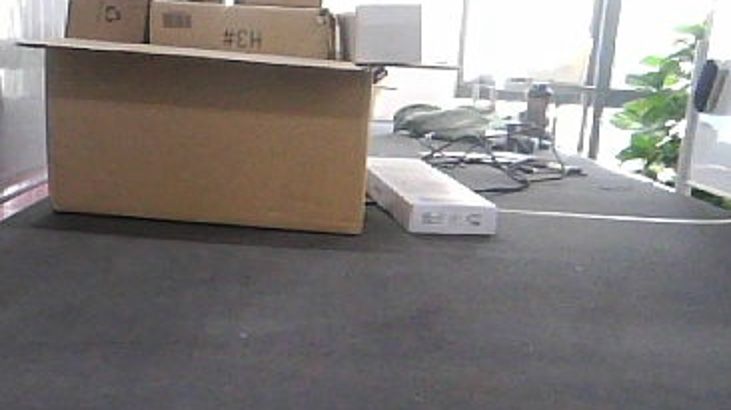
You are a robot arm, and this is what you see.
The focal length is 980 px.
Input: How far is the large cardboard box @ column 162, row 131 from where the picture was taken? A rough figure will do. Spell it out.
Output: one hundred thirty-eight centimetres
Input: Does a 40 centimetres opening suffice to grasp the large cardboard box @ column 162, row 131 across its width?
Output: yep
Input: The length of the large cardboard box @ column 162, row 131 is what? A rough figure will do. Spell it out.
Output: forty-four centimetres
